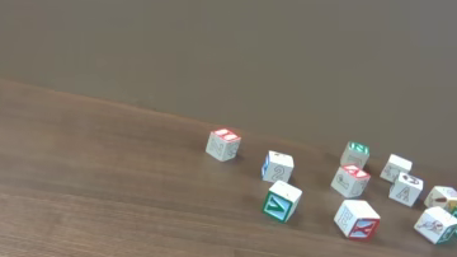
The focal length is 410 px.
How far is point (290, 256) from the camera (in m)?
0.396
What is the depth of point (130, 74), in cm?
59.5
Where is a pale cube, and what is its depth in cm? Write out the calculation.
Location: (437, 224)
Endpoints: (427, 238), (446, 212)
Size in the image = √((446 - 427)² + (238 - 212)²) = 32 px
Real size ≈ 3.7 cm
Depth = focal length × real size / size in the image = 410 × 3.7 / 32 = 47.4 cm
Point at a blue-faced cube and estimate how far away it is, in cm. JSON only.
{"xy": [279, 164], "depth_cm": 49.7}
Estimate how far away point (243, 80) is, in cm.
59.3
